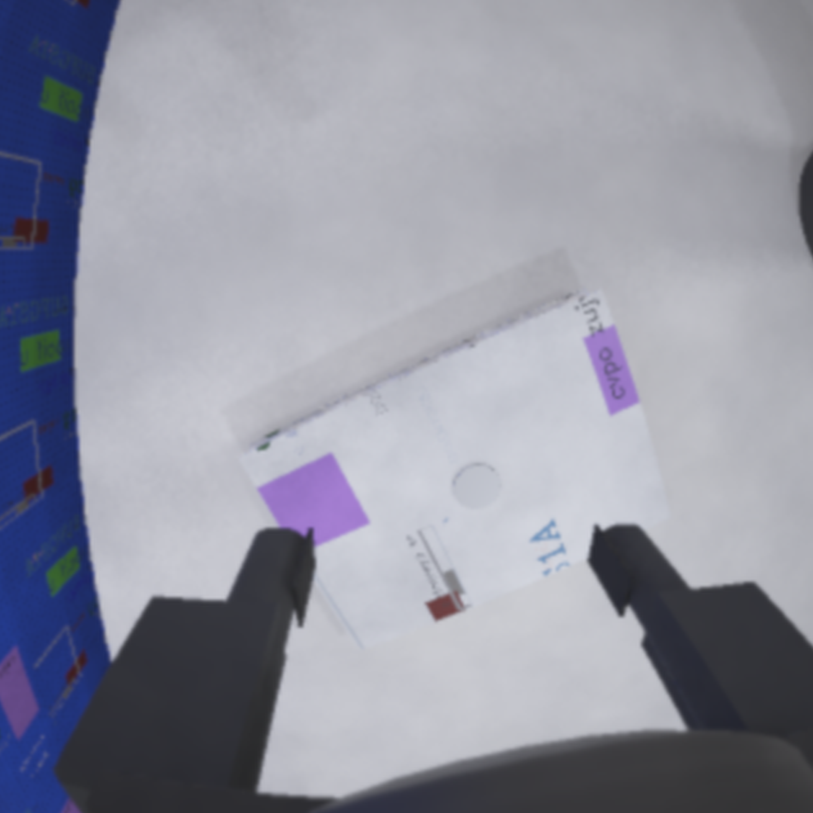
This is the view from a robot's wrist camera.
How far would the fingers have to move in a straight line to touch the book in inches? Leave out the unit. 4.7
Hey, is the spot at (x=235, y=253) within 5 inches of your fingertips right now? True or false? false
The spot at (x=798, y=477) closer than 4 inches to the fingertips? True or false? false
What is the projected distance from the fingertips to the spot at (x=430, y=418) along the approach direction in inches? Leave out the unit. 4.7
